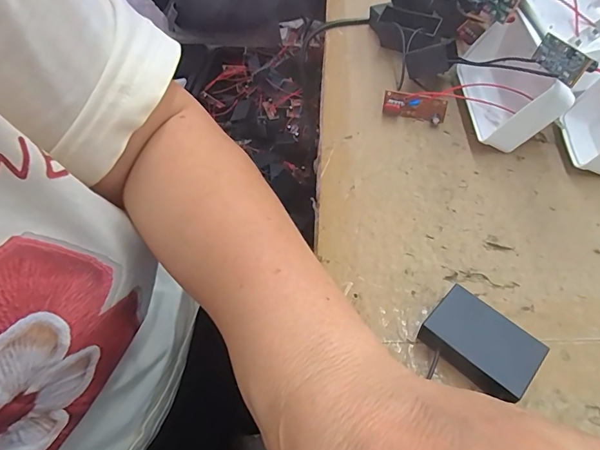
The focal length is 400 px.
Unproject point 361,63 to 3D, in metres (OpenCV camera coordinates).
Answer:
(0.053, -0.135, 0.331)

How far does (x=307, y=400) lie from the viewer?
0.408ft

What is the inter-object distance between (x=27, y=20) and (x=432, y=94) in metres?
0.220

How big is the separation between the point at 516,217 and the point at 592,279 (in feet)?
0.167

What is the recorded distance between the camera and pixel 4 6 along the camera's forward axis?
0.548 ft

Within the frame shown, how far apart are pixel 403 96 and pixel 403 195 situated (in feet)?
0.264

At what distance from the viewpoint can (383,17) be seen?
32.0cm

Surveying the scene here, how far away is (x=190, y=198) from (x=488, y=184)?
0.176 m

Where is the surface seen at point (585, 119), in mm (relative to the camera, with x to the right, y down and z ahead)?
(196, -72, 251)

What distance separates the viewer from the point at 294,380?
0.131m

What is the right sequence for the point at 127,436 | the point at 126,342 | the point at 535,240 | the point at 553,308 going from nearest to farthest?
the point at 553,308, the point at 535,240, the point at 126,342, the point at 127,436

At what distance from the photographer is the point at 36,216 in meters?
0.194

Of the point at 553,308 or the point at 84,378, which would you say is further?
the point at 84,378

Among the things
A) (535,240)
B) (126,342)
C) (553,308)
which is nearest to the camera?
(553,308)

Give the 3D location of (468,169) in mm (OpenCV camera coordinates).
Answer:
(110, -36, 247)

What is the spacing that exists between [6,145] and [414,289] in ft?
0.615

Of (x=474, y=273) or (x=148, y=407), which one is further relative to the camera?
(x=148, y=407)

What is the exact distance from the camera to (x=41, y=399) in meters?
0.217

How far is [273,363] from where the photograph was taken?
13.7 cm

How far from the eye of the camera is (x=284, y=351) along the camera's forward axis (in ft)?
0.452

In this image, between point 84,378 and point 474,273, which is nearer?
point 474,273

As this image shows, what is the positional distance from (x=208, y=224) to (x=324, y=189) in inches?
3.32

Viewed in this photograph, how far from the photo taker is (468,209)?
22.9 centimetres
